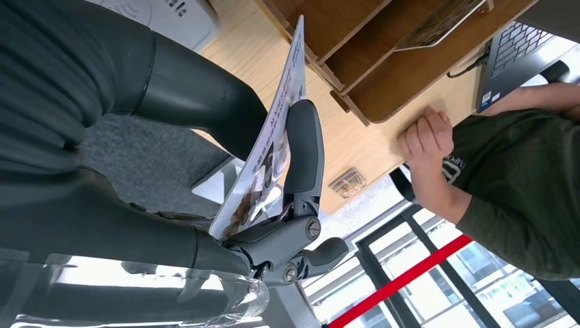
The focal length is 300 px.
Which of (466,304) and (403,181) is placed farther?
(466,304)

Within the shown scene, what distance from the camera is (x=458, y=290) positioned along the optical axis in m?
2.86

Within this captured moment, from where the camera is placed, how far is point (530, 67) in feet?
1.69

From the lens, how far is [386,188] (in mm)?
2705

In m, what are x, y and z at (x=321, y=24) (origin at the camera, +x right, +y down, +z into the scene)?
(0.020, -0.087, 0.177)

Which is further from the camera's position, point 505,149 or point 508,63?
point 505,149

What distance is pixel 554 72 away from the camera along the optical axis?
2.633ft

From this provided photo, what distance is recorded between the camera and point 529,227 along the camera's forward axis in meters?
0.65

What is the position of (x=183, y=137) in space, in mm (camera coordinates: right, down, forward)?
(-450, -133, 1256)

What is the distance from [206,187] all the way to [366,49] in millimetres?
1421

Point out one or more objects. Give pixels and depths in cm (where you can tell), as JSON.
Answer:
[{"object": "printed ID card", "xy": [268, 136]}, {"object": "card reader", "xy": [171, 18], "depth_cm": 19.2}]

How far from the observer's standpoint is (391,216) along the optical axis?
3176 mm

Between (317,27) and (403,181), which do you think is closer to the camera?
(317,27)

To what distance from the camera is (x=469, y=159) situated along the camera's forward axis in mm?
813

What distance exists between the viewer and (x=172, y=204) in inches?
62.01

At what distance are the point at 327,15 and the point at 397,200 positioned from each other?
3.12 metres

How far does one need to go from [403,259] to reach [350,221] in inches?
36.16

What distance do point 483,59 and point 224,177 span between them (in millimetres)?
1224
